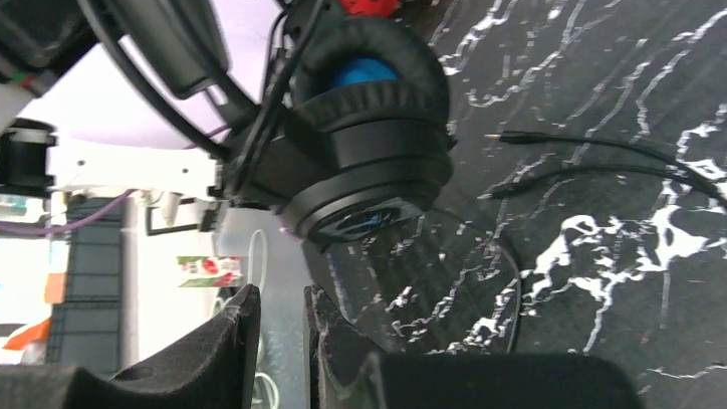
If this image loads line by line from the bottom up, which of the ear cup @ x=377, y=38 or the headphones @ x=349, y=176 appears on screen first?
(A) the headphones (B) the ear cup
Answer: A
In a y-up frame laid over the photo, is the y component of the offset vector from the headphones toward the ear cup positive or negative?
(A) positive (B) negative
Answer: A
